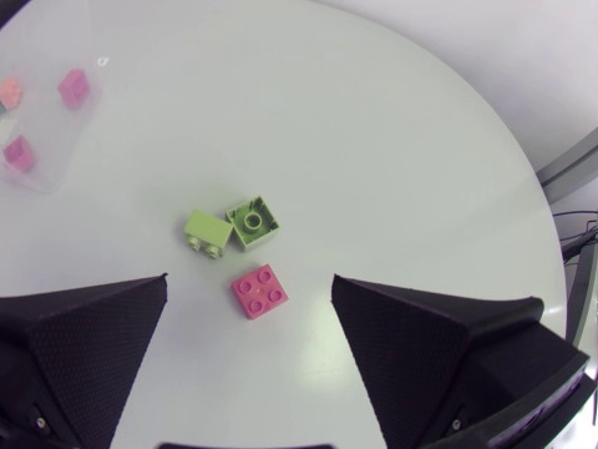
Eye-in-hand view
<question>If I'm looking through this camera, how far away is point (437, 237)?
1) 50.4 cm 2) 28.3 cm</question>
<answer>2</answer>
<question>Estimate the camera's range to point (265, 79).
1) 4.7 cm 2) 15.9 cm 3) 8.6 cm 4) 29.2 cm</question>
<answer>4</answer>
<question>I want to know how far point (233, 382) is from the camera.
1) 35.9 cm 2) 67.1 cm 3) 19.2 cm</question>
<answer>3</answer>
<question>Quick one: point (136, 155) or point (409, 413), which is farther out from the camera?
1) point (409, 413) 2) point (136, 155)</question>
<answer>2</answer>
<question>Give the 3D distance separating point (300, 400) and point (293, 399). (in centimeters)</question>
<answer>0.6 cm</answer>
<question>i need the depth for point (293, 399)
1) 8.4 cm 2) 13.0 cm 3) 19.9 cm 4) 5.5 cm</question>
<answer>3</answer>
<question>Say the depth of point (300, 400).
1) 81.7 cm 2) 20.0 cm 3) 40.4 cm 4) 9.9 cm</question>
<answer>2</answer>
